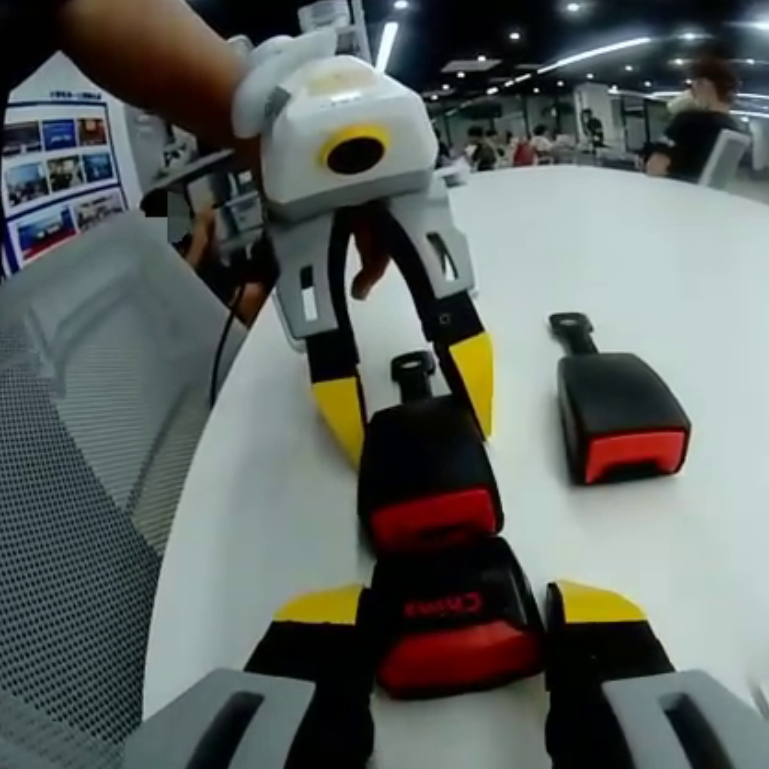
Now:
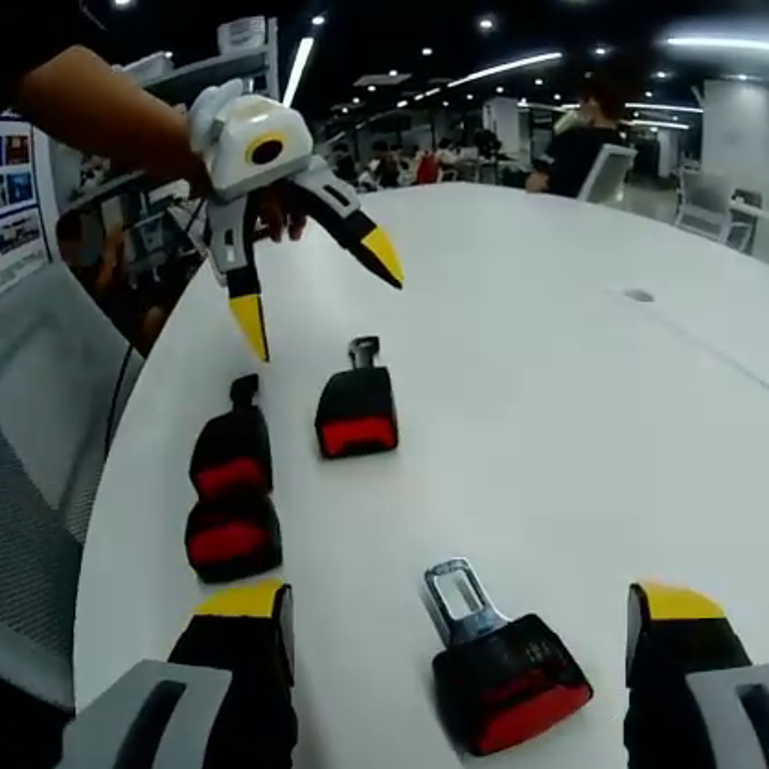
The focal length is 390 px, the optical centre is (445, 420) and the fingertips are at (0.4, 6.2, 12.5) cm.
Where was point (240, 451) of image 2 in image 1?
[451, 477]
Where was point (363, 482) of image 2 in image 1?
[636, 521]
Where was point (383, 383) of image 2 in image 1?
[648, 377]
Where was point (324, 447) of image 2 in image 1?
[579, 470]
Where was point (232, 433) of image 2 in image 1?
[427, 443]
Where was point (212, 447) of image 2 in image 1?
[395, 470]
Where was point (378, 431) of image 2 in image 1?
[666, 449]
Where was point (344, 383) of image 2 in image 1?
[592, 375]
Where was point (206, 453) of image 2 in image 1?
[387, 480]
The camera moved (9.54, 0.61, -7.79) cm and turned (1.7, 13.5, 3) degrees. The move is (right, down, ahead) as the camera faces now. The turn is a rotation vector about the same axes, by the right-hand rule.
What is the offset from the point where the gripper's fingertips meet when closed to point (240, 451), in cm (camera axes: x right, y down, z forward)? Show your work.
Match in image 1: (451, 477)
Lens distortion: too large to triangulate
Depth: about 21.0 cm
Right of the camera: about -12.3 cm
Down from the camera: about 1.9 cm
From the fingertips = (right, down, depth) - fingertips = (-12.3, 1.9, 21.0) - (0.4, 6.2, 12.5) = (-12.7, -4.3, 8.5) cm
Between the fingers? no
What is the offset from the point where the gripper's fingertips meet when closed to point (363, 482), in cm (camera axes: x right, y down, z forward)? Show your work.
Match in image 1: (636, 521)
Lens distortion: too large to triangulate
Depth: about 22.7 cm
Right of the camera: about -4.9 cm
Down from the camera: about 3.7 cm
From the fingertips = (right, down, depth) - fingertips = (-4.9, 3.7, 22.7) - (0.4, 6.2, 12.5) = (-5.3, -2.5, 10.2) cm
Between the fingers? no
